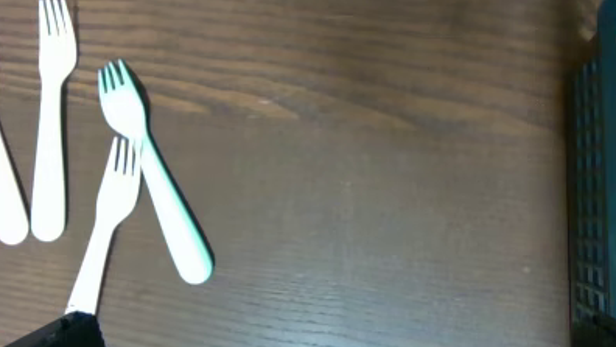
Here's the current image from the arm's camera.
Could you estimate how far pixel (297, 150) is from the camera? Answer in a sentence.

I'd say 32.8 cm.

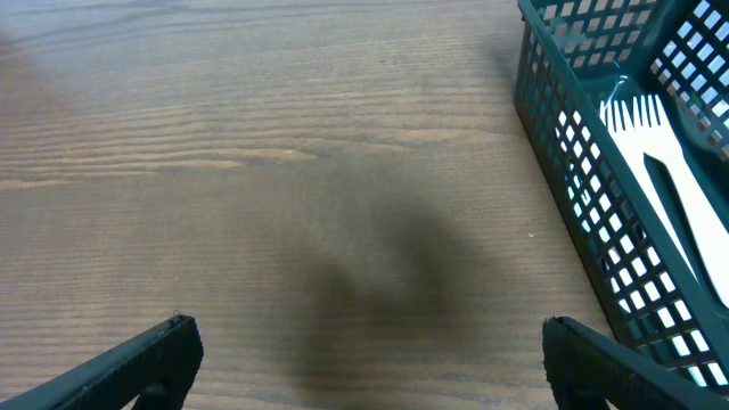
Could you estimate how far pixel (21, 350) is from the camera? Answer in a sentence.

I'd say 24.5 cm.

